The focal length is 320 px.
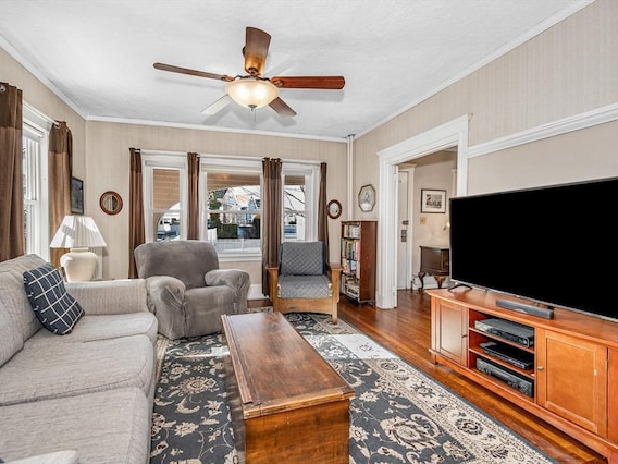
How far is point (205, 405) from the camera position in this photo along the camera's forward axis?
2.03m

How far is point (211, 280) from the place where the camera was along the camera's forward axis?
355 centimetres

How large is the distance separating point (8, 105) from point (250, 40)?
6.16 ft

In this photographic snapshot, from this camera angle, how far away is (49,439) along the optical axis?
100cm

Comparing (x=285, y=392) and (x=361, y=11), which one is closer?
(x=285, y=392)

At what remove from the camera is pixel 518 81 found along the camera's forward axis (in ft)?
8.41

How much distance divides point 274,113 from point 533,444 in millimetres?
3896

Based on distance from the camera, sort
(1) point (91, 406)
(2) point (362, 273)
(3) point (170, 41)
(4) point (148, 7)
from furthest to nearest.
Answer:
(2) point (362, 273)
(3) point (170, 41)
(4) point (148, 7)
(1) point (91, 406)

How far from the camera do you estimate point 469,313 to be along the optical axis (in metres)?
2.42

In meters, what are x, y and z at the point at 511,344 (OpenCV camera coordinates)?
(1.30, 0.72, 2.14)

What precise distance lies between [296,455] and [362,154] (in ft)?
14.2

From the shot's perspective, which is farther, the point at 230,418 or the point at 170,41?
the point at 170,41

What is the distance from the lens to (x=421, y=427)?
1883 mm

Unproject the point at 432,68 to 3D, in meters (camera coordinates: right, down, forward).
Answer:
(1.12, -1.49, 3.00)

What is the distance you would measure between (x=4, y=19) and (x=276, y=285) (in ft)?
10.5

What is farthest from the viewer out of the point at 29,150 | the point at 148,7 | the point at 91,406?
the point at 29,150

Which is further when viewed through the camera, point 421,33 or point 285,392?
point 421,33

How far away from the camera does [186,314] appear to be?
305 cm

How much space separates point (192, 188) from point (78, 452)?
12.6ft

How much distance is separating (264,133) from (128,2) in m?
2.88

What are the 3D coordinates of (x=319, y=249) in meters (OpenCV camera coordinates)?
(0.13, 0.24, 4.36)

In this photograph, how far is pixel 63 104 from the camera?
3484mm

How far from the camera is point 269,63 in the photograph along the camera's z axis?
284cm
